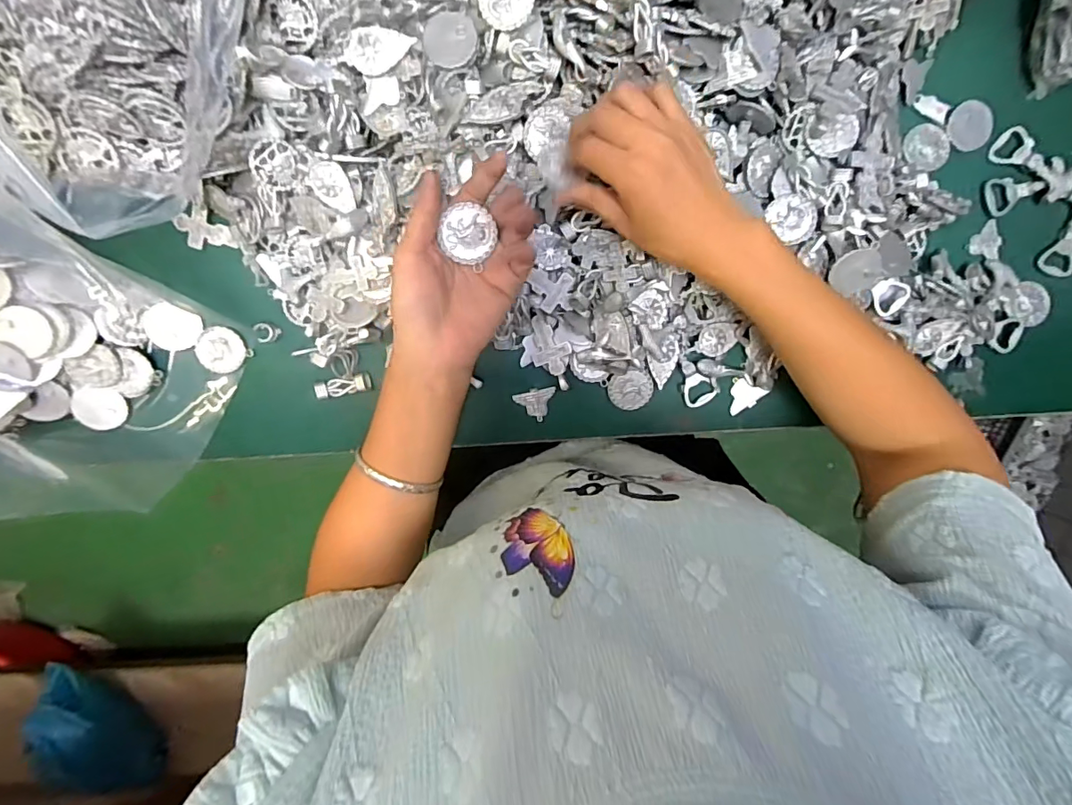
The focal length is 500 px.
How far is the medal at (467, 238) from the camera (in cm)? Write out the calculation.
Opposite edges: (467, 200), (467, 266)
True size ≈ 4.2 cm
Size in the image = 266 - 200 = 66 px
Distance from the camera = focal length * true size / size in the image = 500 * 4.2 / 66 = 31.8 cm
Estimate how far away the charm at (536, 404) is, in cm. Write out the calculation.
Opposite edges: (512, 396), (553, 396)
True size ≈ 3.4 cm
Size in the image = 553 - 512 = 41 px
Distance from the camera = focal length * true size / size in the image = 500 * 3.4 / 41 = 41.5 cm
